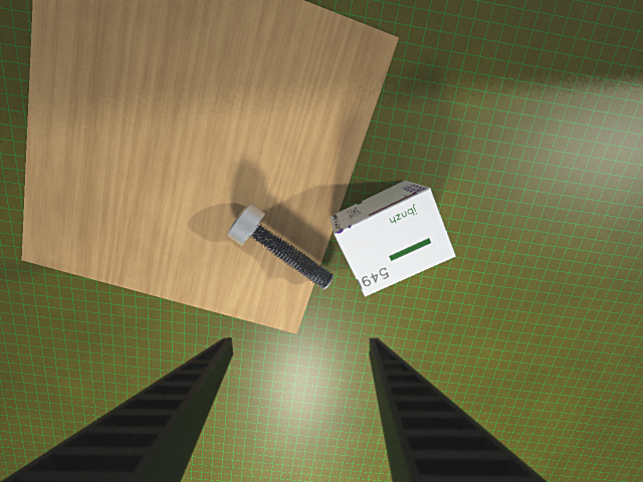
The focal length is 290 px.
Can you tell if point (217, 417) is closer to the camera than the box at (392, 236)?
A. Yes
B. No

B

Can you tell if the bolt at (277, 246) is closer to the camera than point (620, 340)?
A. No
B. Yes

B

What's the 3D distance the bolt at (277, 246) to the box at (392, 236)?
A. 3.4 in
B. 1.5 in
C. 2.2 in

A

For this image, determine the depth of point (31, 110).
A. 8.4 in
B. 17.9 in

A

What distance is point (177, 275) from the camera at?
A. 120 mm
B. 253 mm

B

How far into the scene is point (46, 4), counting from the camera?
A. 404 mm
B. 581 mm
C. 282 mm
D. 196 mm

D

